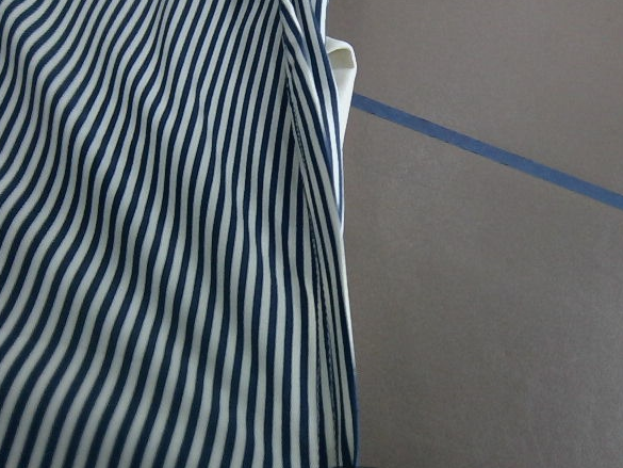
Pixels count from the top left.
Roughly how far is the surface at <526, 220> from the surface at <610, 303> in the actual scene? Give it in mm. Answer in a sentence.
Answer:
Between the surface at <526, 220> and the surface at <610, 303>, the distance is 59 mm.
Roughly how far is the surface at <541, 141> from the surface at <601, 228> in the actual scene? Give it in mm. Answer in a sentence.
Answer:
Between the surface at <541, 141> and the surface at <601, 228>, the distance is 60 mm.
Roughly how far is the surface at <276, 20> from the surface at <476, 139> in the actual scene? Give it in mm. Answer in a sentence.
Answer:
Between the surface at <276, 20> and the surface at <476, 139>, the distance is 128 mm.
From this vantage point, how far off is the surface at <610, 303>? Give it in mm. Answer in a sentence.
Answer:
The camera is separated from the surface at <610, 303> by 251 mm.
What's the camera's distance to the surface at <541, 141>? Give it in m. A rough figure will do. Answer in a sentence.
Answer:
The estimated depth of the surface at <541, 141> from the camera is 0.29 m.
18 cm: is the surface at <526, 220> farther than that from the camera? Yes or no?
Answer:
Yes.
